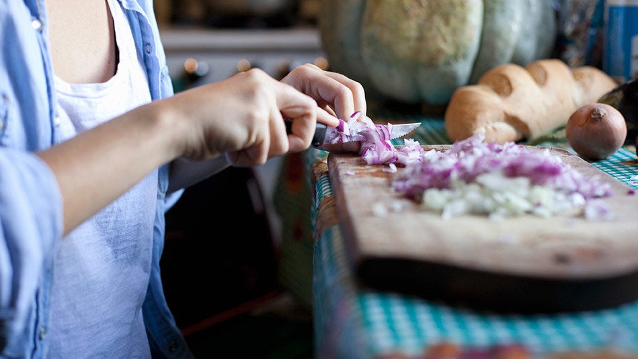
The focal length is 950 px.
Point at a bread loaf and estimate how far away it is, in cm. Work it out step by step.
Location: (523, 101)
Edges: (445, 120), (610, 78)
Span in pixels = √((610 − 445)² + (120 − 78)²) = 170 px
Physical span ≈ 20.0 cm
Distance from the camera = focal length × physical span / span in pixels = 950 × 20.0 / 170 = 111.8 cm
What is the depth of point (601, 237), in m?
0.71
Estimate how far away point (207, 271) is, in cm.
158.0
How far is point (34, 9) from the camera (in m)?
0.83
